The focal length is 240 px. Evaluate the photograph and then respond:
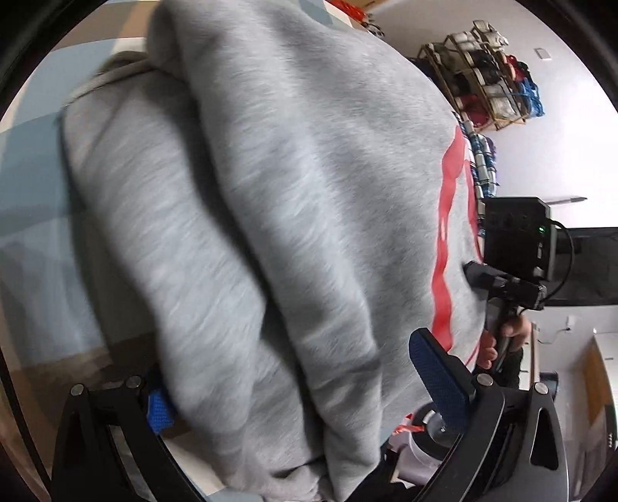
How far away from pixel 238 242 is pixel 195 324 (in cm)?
3.5

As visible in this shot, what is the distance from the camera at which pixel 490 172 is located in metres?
0.361

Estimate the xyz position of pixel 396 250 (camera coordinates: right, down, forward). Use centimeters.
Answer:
(5.4, -0.9, 13.5)

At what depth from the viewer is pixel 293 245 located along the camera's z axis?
89 mm

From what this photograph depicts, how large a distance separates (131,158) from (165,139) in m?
0.015

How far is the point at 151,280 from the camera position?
6.5 cm

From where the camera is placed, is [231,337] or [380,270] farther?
[380,270]

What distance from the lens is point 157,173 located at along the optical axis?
67mm

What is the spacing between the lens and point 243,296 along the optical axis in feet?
0.286

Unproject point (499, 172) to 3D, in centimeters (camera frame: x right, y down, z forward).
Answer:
(107.3, -51.4, 92.1)

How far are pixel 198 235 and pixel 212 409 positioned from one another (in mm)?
66

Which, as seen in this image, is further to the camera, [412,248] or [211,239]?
[412,248]

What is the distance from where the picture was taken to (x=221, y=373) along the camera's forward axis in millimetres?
77

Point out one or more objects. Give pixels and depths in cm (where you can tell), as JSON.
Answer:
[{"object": "shoe rack", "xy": [491, 89]}, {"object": "blue plaid garment", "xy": [482, 165]}, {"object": "grey sweatshirt", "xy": [278, 201], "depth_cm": 8.5}]

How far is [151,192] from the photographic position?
2.58 inches

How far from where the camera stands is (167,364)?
6.7cm

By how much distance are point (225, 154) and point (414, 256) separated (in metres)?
0.120

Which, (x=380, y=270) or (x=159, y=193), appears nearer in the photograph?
(x=159, y=193)
